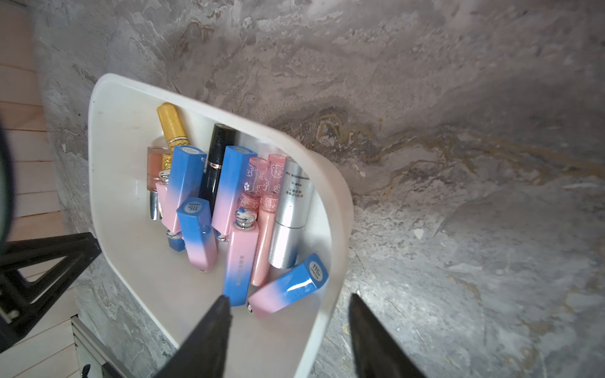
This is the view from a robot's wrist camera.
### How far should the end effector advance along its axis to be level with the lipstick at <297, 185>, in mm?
63 mm.

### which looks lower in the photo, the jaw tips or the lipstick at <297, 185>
The jaw tips.

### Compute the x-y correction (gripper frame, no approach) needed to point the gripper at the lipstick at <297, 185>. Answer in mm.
Right: 2 mm, up: 26 mm.

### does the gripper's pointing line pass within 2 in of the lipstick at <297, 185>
Yes.

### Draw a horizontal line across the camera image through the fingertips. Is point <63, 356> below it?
Yes.

